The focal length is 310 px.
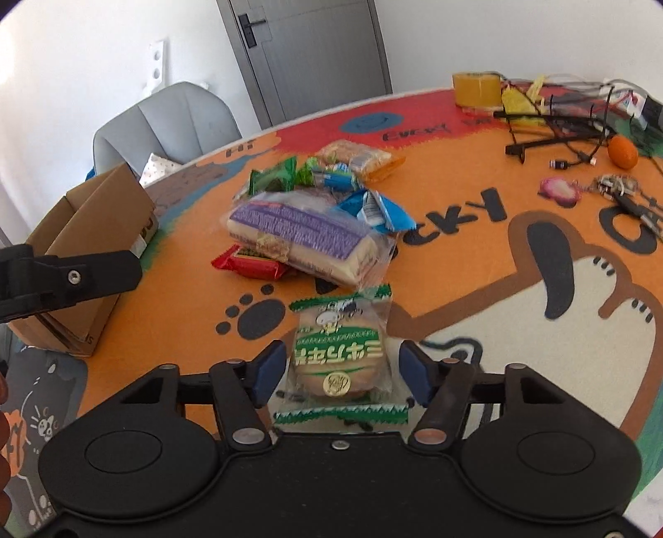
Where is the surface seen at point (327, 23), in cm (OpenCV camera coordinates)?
(-7.5, -146.4, 137.6)

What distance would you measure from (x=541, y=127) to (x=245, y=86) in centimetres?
174.5

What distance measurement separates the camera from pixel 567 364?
0.435 ft

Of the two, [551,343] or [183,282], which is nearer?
[551,343]

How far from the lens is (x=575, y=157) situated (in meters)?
0.26

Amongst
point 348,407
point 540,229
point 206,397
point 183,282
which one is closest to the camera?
point 206,397

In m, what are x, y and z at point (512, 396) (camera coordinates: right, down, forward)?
(0.045, 0.032, 0.067)

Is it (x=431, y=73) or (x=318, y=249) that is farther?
(x=431, y=73)

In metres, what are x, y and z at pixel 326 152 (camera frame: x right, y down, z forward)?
(-0.015, -0.129, 0.314)

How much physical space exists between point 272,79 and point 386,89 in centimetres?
72.3

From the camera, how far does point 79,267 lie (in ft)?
0.29

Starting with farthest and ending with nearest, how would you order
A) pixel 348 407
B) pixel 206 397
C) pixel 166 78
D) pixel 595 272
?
pixel 166 78, pixel 595 272, pixel 348 407, pixel 206 397

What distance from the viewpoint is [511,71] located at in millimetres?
685

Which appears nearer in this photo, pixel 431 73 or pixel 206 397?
pixel 206 397

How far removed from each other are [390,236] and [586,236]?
163mm

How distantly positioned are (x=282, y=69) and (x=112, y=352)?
183.5 cm

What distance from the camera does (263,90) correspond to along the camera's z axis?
5.197ft

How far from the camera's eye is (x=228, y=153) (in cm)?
46.8

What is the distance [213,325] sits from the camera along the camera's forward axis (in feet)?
0.69

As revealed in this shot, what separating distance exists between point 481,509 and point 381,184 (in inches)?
11.12

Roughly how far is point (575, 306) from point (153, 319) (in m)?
0.32

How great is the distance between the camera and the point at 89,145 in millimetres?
1440

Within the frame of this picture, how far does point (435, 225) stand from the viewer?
0.23 meters
